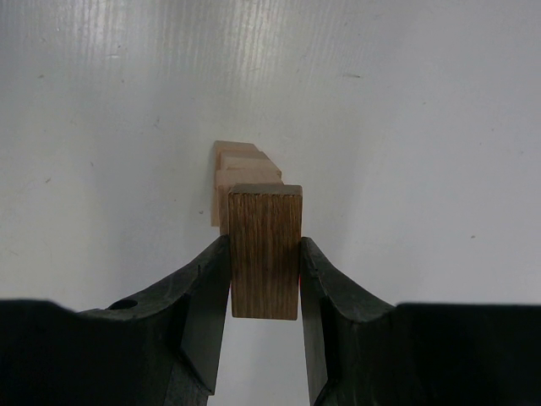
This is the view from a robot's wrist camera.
> Which is the closer of the two, the darker block at (264, 241) or pixel (325, 86)?
the darker block at (264, 241)
> How big is the depth gap between pixel (74, 164) and pixel (210, 322) (cm)?
13.7 centimeters
> Say the depth of pixel (385, 63). (Unit: cm)
26.0 centimeters
> how far away is pixel (45, 80) from the camera in this shot
(Unit: cm)
21.9 centimeters
> the depth at pixel (456, 170) (cm)?
30.6 centimeters
